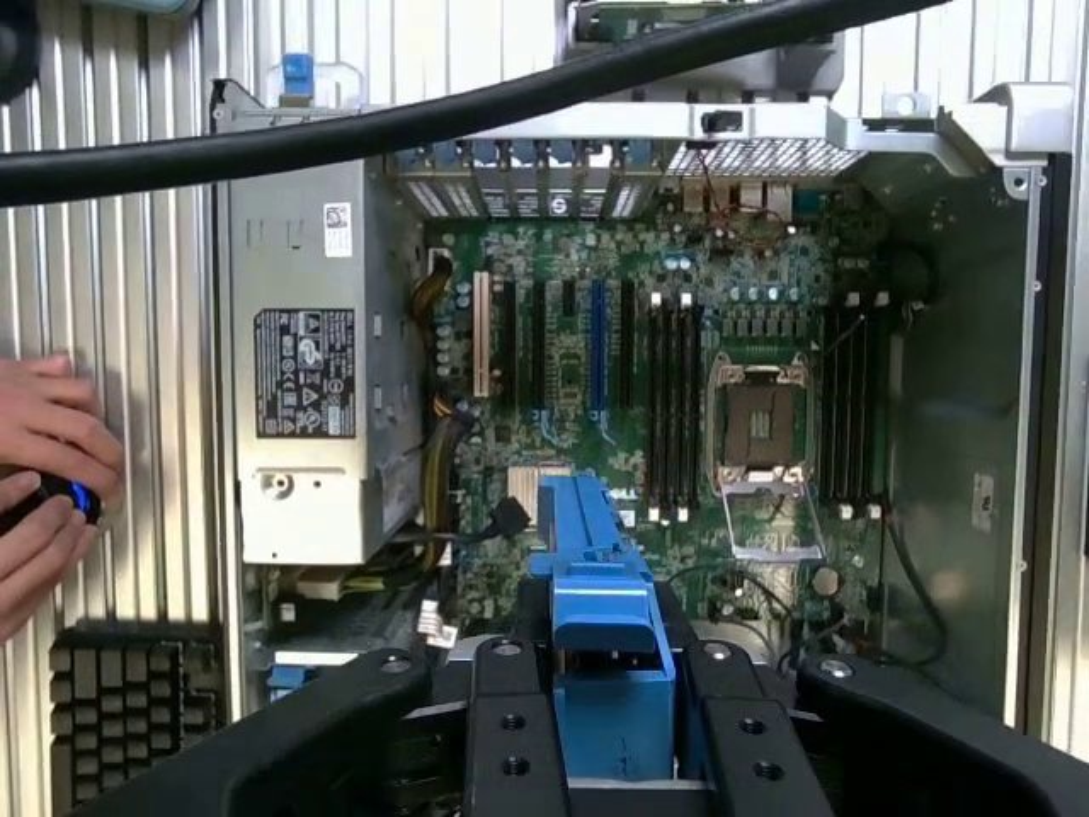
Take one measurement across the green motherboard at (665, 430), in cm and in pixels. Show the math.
Actual size ≈ 26.5 cm
Opposite edges: (656, 207), (671, 576)
Size in pixels = √((671 − 656)² + (576 − 207)²) = 369 px
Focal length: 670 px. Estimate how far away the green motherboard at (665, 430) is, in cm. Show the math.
Distance = focal length × actual size ÷ size in pixels = 670 × 26.5 ÷ 369 = 48.1 cm
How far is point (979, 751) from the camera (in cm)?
8.2
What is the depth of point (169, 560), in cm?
51.5
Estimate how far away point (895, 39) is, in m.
0.478
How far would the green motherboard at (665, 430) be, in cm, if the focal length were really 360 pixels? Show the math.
Distance = focal length × actual size ÷ size in pixels = 360 × 26.5 ÷ 369 = 25.9 cm
